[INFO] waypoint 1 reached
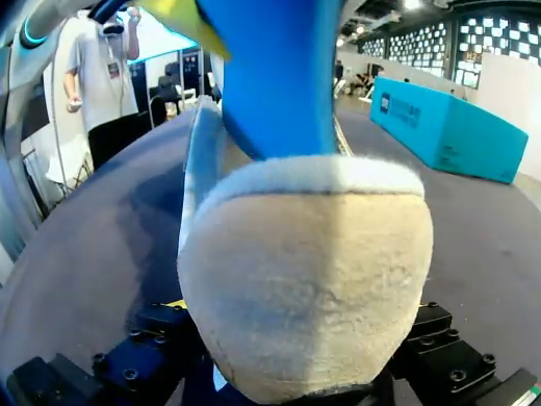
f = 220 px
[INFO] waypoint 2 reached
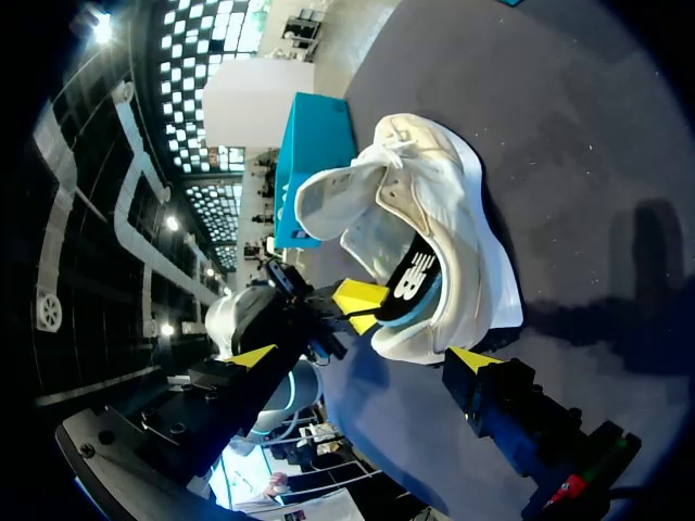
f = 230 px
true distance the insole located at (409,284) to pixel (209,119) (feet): 21.7
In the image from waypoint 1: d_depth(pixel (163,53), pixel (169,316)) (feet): 4.6
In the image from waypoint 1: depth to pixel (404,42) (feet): 14.8
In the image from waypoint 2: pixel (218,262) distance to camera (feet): 22.4
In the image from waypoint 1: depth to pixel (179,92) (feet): 10.5
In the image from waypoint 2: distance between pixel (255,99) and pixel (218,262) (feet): 17.7
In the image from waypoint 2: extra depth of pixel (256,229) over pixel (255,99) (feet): 10.1
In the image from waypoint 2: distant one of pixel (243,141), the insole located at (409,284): pixel (243,141)
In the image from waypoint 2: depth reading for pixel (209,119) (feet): 12.9
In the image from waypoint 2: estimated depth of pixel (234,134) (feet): 15.3
